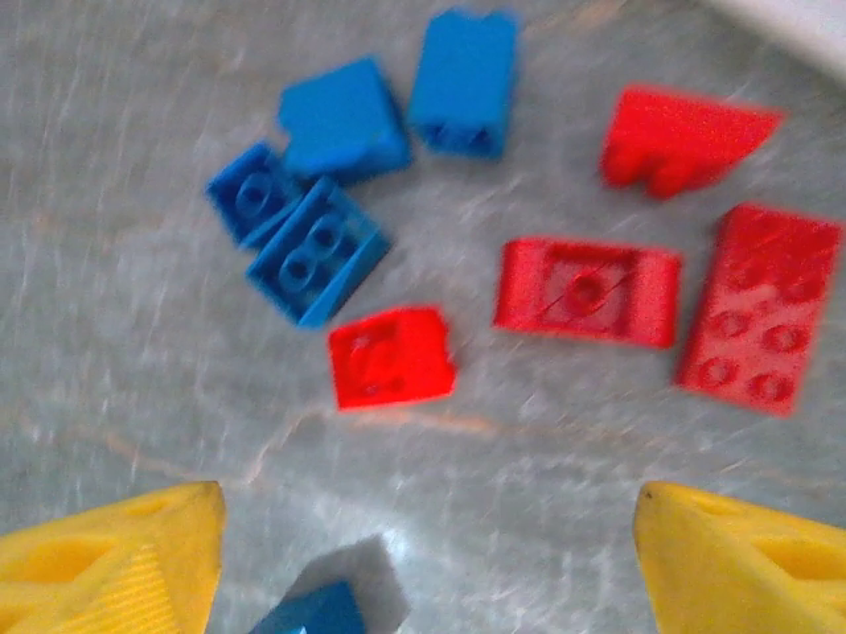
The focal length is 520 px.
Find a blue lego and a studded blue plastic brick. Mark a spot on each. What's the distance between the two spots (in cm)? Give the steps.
Blue lego: pixel (459, 111), depth: about 17.6 cm
Studded blue plastic brick: pixel (339, 115), depth: about 18.6 cm
Difference across the image: about 4.3 cm
Depth difference = 18.6 - 17.6 = 1.0 cm
Total distance = sqrt(difference across the image^2 + depth difference^2) = sqrt(4.3^2 + 1.0^2) = 4.4 cm
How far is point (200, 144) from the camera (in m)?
0.234
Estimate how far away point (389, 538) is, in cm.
20.1
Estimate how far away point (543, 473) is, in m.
0.191
